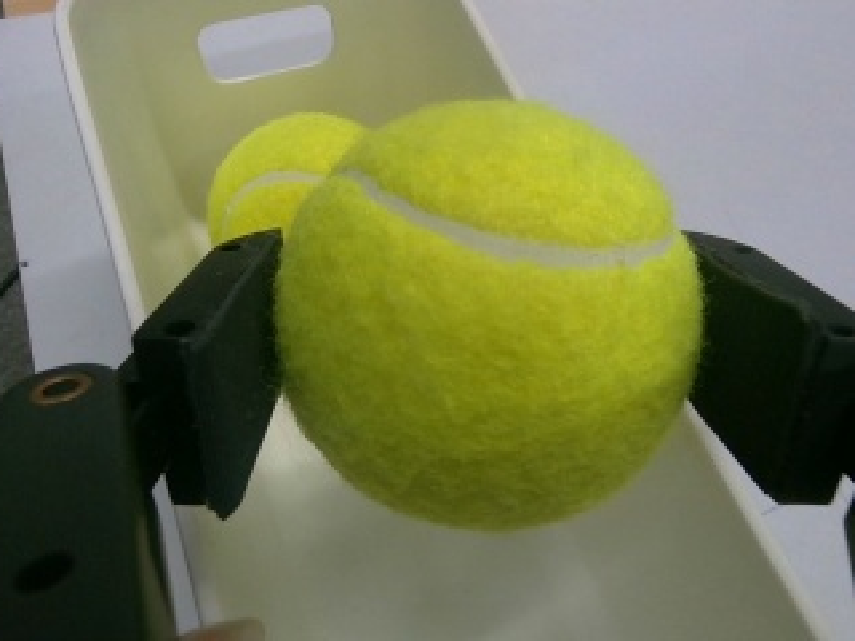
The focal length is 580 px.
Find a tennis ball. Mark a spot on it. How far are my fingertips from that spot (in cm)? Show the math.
Where the fingertips would meet: pixel (466, 295), depth ≈ 10.8 cm
Tennis ball: pixel (490, 284), depth ≈ 7.5 cm
Ahead = object depth − fingertip depth = 7.5 − 10.8 = -3.3 cm
Right of the fingertips ≈ 0.2 cm
Down from the fingertips ≈ 0.0 cm
Distance = √(ahead² + right² + down²) = √((-3.3)² + 0.2² + 0.0²) = 3.3 cm
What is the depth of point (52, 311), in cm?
20.9
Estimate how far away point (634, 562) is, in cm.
14.5
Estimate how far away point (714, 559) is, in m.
0.114
